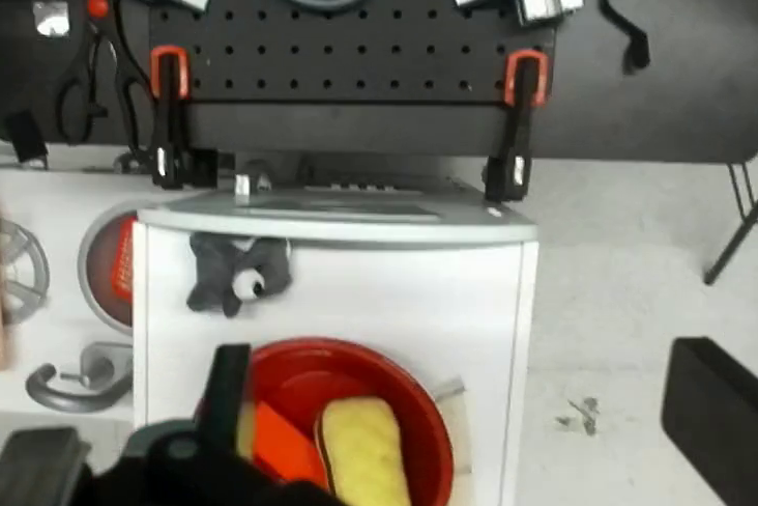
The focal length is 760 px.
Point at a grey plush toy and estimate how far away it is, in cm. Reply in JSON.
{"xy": [241, 273], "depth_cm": 45.4}
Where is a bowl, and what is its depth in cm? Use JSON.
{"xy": [311, 369], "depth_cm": 49.2}
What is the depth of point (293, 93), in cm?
57.6
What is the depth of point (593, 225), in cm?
123.4
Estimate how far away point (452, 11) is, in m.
0.551
